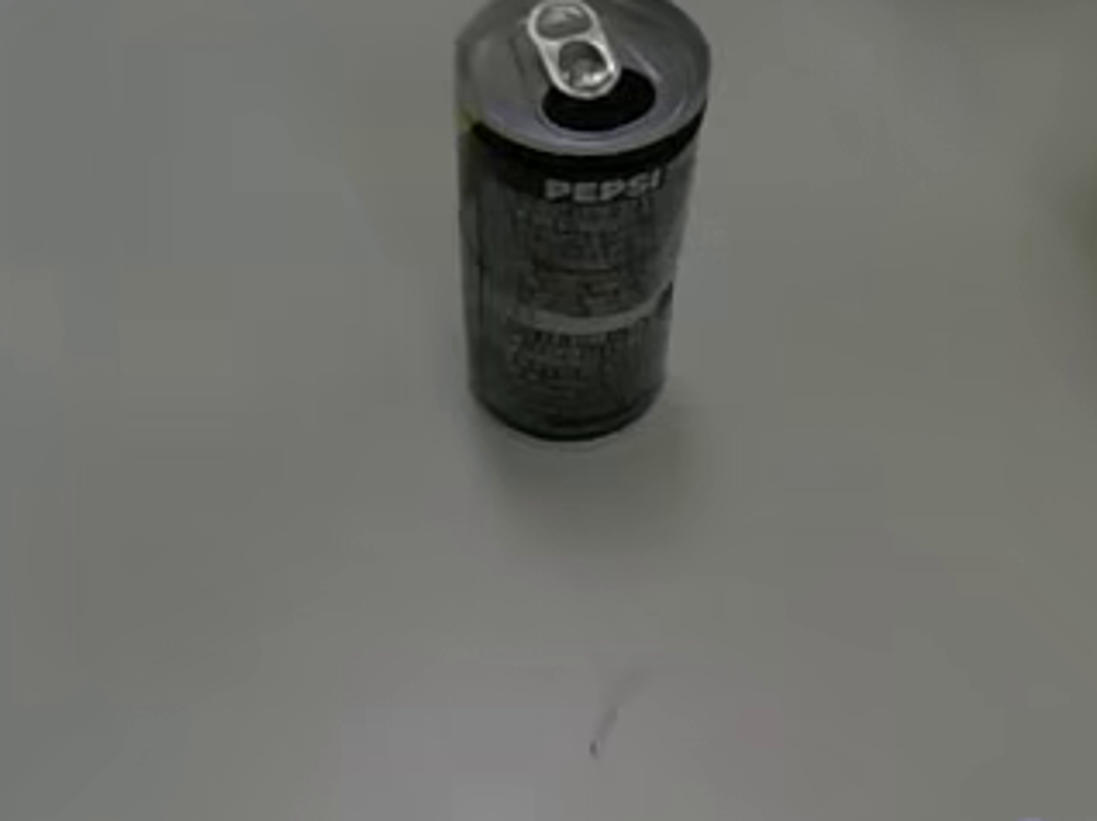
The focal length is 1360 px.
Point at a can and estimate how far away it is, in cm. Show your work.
Pixel: (577, 136)
Edge pixels: (460, 210), (684, 210)
Span in the image = 684 - 460 = 224 px
Real span ≈ 4.7 cm
Distance from the camera = focal length · real span / span in the image = 1360 · 4.7 / 224 = 28.5 cm
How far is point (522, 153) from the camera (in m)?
0.263
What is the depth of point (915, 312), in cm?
36.9
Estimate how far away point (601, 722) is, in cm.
30.1
